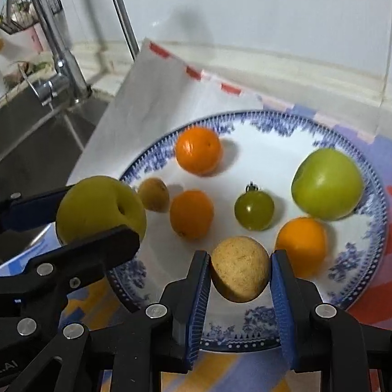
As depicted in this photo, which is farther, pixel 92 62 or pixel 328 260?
pixel 92 62

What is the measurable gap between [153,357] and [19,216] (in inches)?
4.65

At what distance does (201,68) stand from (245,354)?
0.998 ft

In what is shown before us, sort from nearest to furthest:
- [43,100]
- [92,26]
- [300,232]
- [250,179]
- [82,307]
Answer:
1. [300,232]
2. [82,307]
3. [250,179]
4. [43,100]
5. [92,26]

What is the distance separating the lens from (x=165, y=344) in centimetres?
7.3

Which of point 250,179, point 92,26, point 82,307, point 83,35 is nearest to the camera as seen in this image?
point 82,307

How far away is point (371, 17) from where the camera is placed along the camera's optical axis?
153 millimetres

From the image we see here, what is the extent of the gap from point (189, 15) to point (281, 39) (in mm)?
129

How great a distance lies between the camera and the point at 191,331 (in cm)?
7.7

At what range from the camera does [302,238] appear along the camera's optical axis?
0.491 ft

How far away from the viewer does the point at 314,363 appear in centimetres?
6.4

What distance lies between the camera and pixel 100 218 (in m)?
0.134

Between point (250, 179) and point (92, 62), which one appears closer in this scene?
point (250, 179)

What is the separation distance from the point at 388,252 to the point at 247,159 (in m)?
0.141

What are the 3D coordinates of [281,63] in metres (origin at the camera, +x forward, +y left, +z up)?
(0.251, -0.083, 0.134)

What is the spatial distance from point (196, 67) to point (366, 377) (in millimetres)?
343

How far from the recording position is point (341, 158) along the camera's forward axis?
15.8 centimetres

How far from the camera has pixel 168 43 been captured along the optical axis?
0.351m

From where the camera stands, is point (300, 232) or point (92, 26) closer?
point (300, 232)

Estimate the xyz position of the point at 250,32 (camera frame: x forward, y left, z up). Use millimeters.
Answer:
(251, -52, 169)

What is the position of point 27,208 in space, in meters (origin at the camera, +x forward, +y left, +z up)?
(0.141, 0.098, -0.008)

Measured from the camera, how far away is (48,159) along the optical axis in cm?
39.5

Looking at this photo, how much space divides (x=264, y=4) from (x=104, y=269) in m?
0.255
